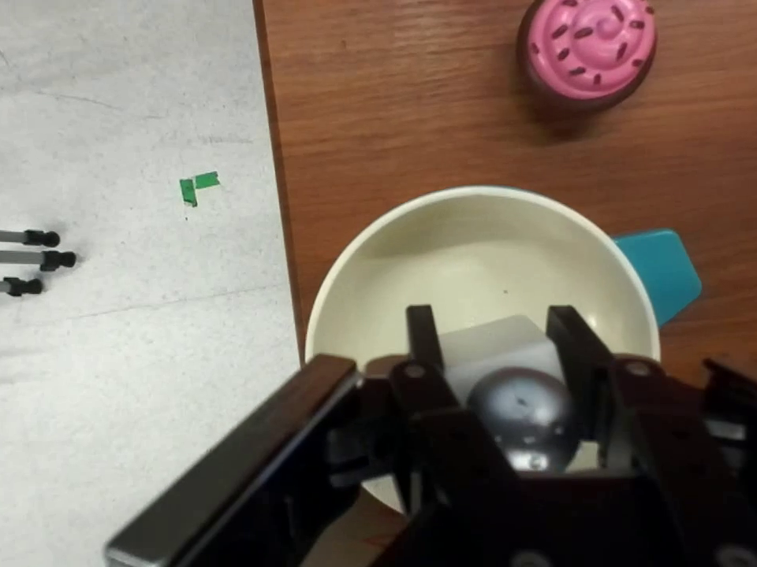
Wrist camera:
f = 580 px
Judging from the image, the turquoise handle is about 3.0 cm long.
